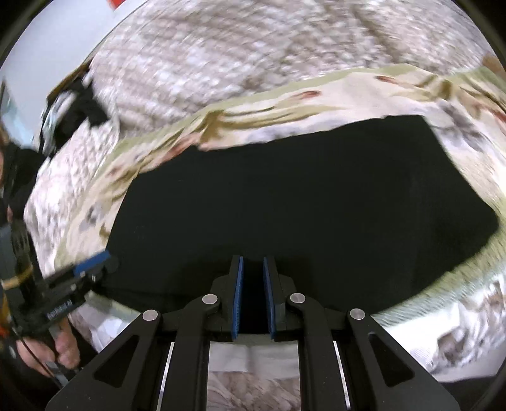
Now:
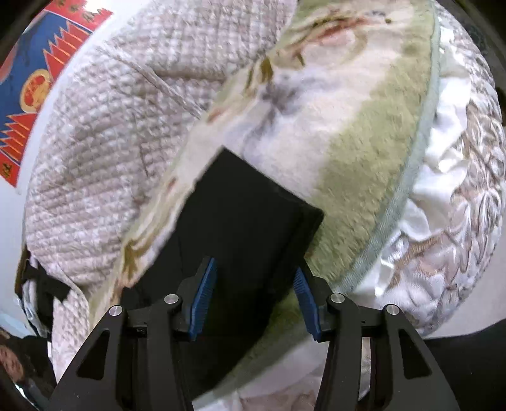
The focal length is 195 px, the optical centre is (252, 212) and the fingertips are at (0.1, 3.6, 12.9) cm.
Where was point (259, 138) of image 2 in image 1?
[443, 137]
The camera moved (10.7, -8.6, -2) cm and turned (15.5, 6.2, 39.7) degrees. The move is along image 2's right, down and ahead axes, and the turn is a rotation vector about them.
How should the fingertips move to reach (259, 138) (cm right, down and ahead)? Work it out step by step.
In image 1: (443, 137)
Lens distortion: too large to triangulate
Estimated depth: about 20.3 cm
Right of the camera: about 0.8 cm
Down from the camera: about -8.0 cm
Offset = (right, down, depth) - fingertips = (0.8, -8.0, 20.3) - (0.1, 3.6, 12.9) = (0.7, -11.6, 7.4) cm
Between the fingers? no
